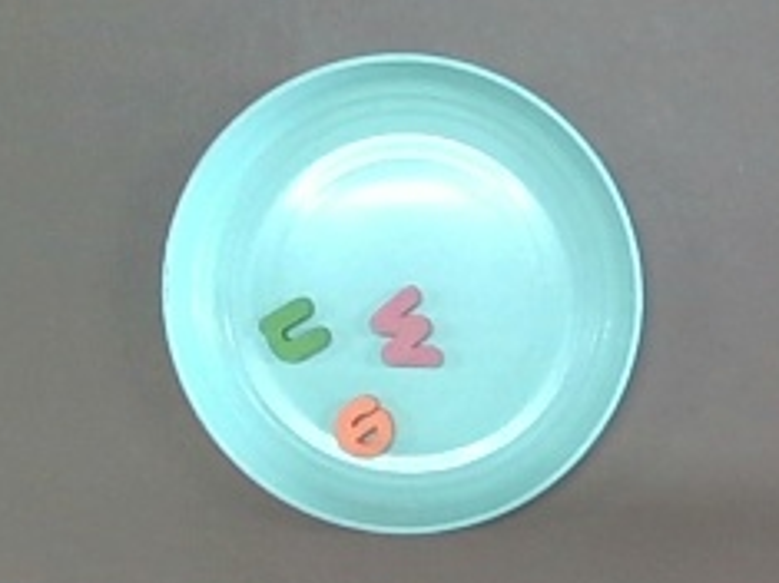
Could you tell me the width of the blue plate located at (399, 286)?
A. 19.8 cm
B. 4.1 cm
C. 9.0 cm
A.
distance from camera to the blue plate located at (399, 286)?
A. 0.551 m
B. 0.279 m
A.
